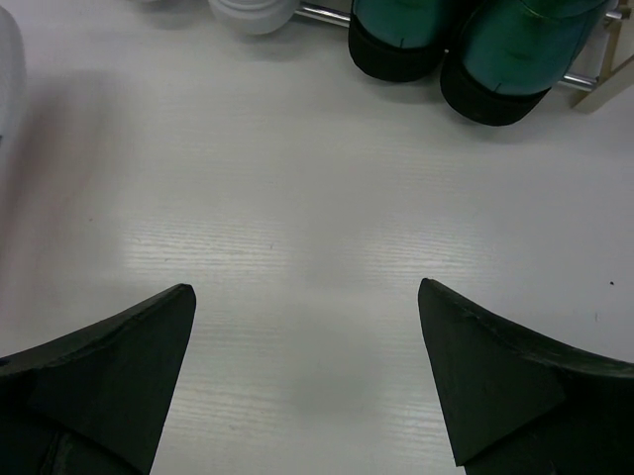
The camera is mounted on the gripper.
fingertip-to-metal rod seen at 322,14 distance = 256 mm.
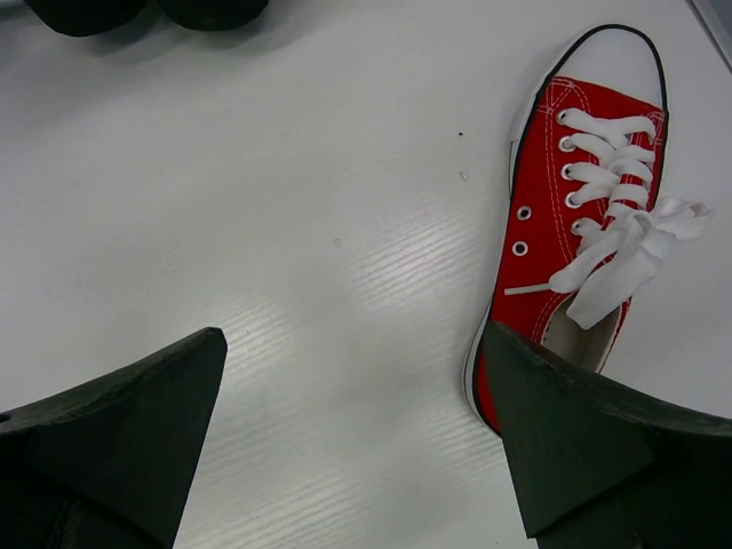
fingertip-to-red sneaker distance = 138 mm.
